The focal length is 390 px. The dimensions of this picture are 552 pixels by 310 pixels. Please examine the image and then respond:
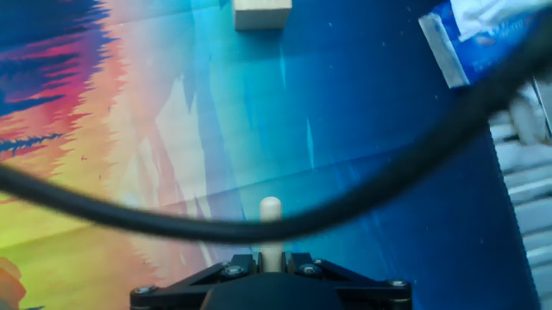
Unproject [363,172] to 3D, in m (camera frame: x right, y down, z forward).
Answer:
(0.100, 0.025, 0.457)

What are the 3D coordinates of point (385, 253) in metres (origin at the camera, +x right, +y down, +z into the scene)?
(0.123, 0.118, 0.453)

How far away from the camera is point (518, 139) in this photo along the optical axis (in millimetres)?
476

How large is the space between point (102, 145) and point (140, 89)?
0.246 feet

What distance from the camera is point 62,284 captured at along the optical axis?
42.1 centimetres

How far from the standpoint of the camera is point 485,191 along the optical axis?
469mm

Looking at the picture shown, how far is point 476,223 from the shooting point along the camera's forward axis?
46.5 centimetres

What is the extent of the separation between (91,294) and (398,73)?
1.401ft

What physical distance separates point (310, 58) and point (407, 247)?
24.9 cm

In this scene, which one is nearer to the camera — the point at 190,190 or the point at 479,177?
the point at 190,190

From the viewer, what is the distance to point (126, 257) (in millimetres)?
429

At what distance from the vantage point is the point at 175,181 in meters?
0.438

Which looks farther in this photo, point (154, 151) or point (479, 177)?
point (479, 177)

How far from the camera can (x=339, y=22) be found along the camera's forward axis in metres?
0.466

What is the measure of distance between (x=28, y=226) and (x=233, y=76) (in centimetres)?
27.7

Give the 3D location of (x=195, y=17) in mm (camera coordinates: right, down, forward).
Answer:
(-96, -155, 452)

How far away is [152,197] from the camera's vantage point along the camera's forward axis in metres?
0.435

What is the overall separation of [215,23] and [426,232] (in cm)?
34.7

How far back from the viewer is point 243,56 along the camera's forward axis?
0.454 m

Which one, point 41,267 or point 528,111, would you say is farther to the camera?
point 528,111

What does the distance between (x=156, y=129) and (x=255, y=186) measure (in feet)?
0.424
